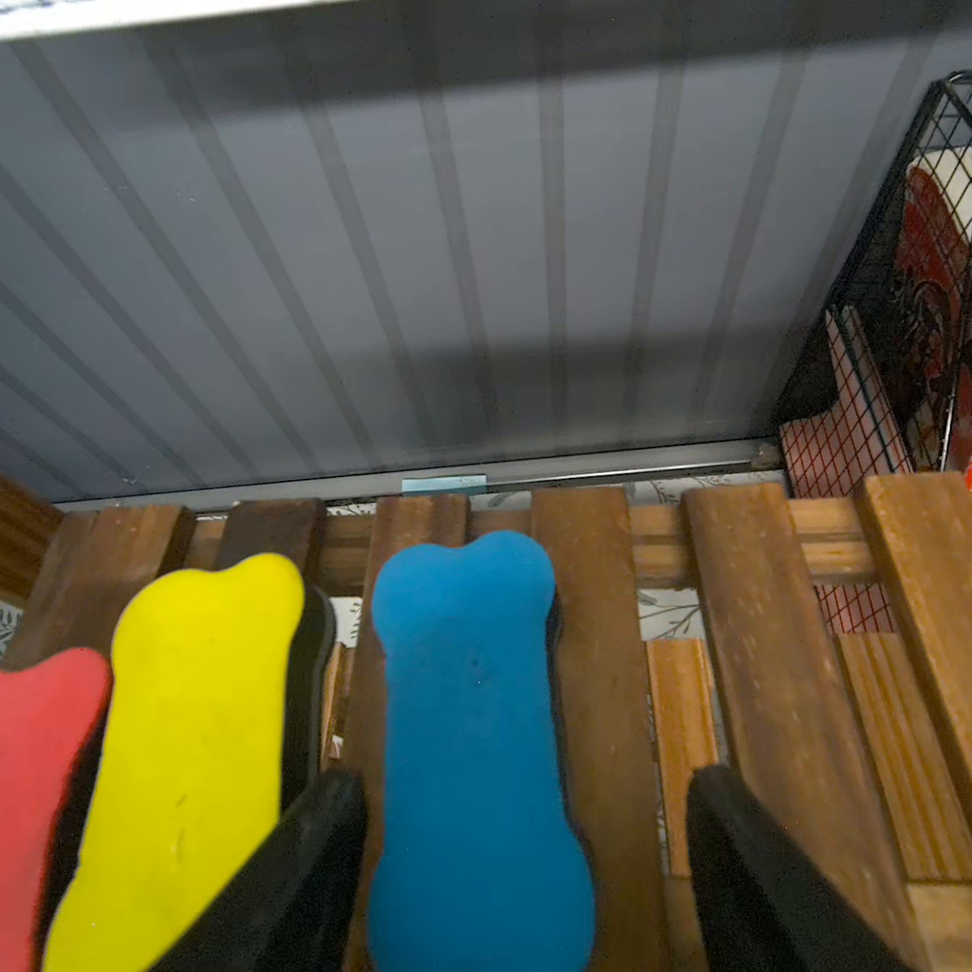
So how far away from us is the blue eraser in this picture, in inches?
About 3.7 in.
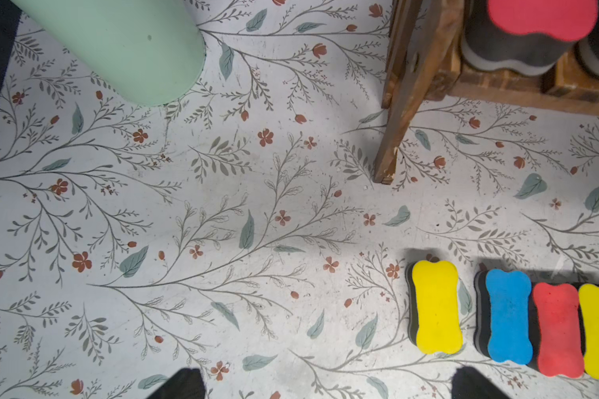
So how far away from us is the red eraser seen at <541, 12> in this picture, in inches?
About 3.6 in.
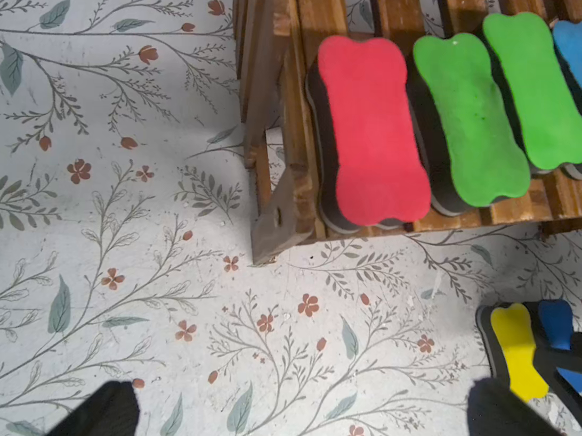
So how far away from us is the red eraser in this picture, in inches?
About 5.2 in.
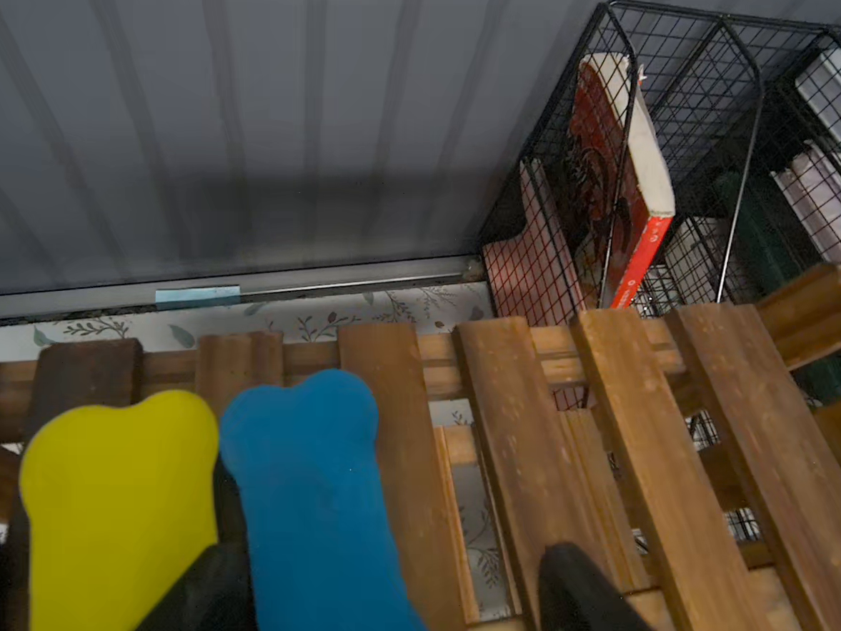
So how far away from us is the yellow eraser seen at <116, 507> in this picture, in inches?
About 3.9 in.
